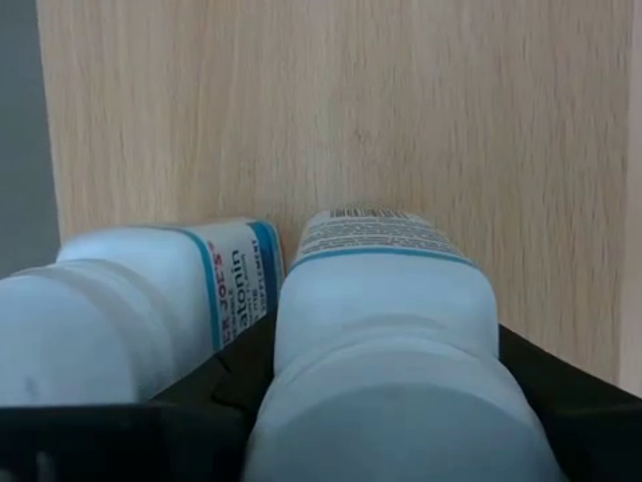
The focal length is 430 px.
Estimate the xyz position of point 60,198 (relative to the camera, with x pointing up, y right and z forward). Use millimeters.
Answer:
(16, -99, 165)

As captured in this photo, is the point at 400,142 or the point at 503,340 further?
the point at 400,142

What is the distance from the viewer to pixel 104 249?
0.277 feet

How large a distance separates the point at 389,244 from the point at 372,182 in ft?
0.204

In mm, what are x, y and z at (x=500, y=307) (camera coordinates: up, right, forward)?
(-21, 57, 136)

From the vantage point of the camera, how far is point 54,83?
16.0 centimetres

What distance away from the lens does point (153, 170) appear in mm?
157

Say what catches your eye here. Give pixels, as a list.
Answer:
- white bottle (384, 335)

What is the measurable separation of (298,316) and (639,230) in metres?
0.265

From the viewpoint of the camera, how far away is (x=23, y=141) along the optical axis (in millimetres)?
1128

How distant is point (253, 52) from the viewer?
145mm

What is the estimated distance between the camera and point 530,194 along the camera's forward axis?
131mm

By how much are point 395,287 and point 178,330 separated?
41mm

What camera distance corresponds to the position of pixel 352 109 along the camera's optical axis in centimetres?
14.0

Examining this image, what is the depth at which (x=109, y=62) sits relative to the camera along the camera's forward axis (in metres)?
0.156

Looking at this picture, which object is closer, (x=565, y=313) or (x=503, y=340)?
(x=503, y=340)

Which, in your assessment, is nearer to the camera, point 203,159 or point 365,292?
point 365,292

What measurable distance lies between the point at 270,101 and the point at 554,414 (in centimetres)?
12.2
